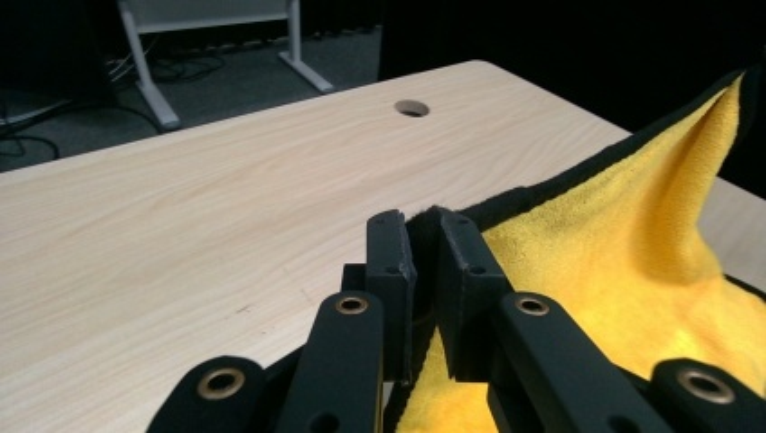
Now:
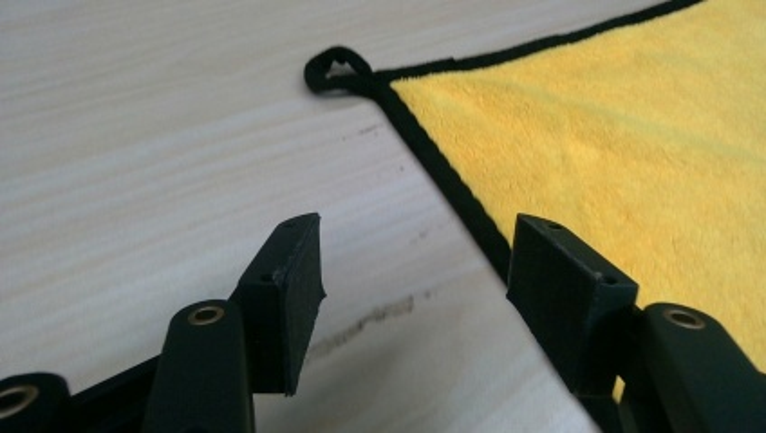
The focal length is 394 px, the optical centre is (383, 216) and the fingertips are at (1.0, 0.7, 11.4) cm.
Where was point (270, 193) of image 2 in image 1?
[173, 364]
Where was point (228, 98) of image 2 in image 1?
[148, 300]
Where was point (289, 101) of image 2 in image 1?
[190, 297]
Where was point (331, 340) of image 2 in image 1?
out of view
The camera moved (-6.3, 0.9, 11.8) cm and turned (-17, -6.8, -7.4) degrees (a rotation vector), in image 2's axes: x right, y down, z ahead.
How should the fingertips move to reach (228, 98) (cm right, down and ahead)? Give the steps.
Match in image 1: (148, 300)
Lens distortion: small
Without the rotation = (148, 300) rotated by (17, 6.8, 7.4) degrees = (208, 155)
Disparity in y = 155 − 98 = 57 px
Pixels from centre = 155 − 216 = -61 px
Depth = (focal length × move down − pixels from centre × move ahead) ÷ disparity = (394 × 0.9 − (-61) × 11.8) ÷ 57 = (354.6 − (-719.8)) ÷ 57 = 1074.4 ÷ 57 = 18.8 cm
Right of the camera = (x − centre x) × depth ÷ focal length = (228 − 383) × 18.8 ÷ 394 = -7.4 cm
Down from the camera = (y − centre y) × depth ÷ focal length = (98 − 216) × 18.8 ÷ 394 = -5.6 cm
Offset = (right, down, depth) − fingertips = (-7.4, -5.6, 18.8) − (1.0, 0.7, 11.4) = (-8.4, -6.3, 7.4) cm
Would the fingertips close on that exact spot? no
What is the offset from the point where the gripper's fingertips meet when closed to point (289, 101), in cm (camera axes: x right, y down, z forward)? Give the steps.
Match in image 1: (190, 297)
Lens distortion: small
Without the rotation = (190, 297) rotated by (17, 6.8, 7.4) degrees = (245, 157)
Disparity in y = 157 − 101 = 56 px
Pixels from centre = 157 − 216 = -59 px
Depth = (focal length × move down − pixels from centre × move ahead) ÷ disparity = (394 × 0.9 − (-59) × 11.8) ÷ 56 = (354.6 − (-696.2)) ÷ 56 = 1050.8 ÷ 56 = 18.8 cm
Right of the camera = (x − centre x) × depth ÷ focal length = (289 − 383) × 18.8 ÷ 394 = -4.5 cm
Down from the camera = (y − centre y) × depth ÷ focal length = (101 − 216) × 18.8 ÷ 394 = -5.5 cm
Offset = (right, down, depth) − fingertips = (-4.5, -5.5, 18.8) − (1.0, 0.7, 11.4) = (-5.5, -6.2, 7.4) cm
Would the fingertips close on that exact spot? no
